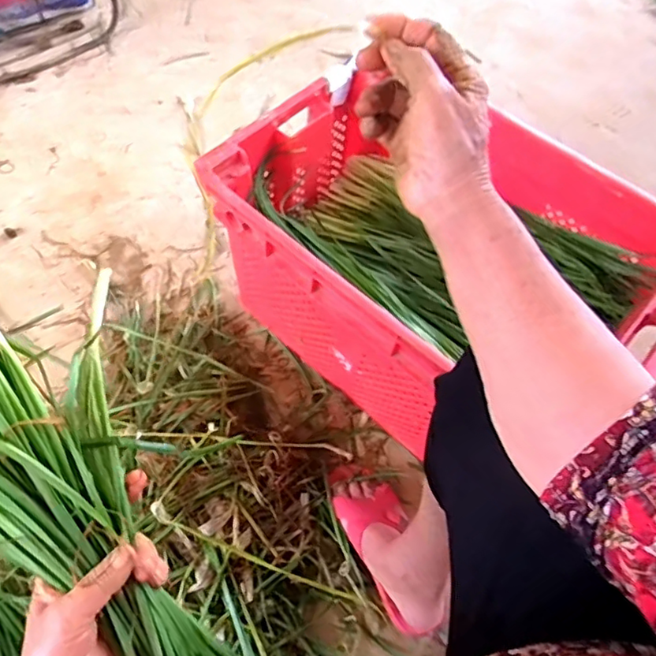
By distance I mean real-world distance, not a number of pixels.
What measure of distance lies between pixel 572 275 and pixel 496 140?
0.24 metres

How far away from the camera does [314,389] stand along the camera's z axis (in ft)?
3.10

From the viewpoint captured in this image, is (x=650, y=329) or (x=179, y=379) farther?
(x=179, y=379)

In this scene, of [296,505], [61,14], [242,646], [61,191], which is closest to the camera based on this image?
[242,646]

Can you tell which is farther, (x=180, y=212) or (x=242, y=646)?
(x=180, y=212)

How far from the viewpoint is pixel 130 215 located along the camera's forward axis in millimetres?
1130

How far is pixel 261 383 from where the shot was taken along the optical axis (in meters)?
0.95

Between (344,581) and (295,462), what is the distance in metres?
0.18

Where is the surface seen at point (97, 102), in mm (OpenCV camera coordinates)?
(-554, -534, 1296)

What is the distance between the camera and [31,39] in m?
1.40

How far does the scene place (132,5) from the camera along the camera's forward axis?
149.7cm

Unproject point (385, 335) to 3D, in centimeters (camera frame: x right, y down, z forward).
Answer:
(6.8, 1.0, 68.9)

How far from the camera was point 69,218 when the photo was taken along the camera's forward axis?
3.631 feet

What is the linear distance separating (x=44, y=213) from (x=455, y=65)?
1.01 m

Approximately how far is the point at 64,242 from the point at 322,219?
52.8 centimetres

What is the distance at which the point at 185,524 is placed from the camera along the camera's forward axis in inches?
28.61

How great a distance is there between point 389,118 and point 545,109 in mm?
1195

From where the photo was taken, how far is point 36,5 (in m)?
1.45

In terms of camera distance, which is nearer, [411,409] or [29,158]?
[411,409]

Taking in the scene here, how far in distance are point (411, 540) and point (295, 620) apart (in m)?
0.22

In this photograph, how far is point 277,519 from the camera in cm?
77.7

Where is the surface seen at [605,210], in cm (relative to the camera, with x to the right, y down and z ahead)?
(40.1, -17.0, 85.0)

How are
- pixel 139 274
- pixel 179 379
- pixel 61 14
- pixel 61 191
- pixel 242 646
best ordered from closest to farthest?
1. pixel 242 646
2. pixel 179 379
3. pixel 139 274
4. pixel 61 191
5. pixel 61 14
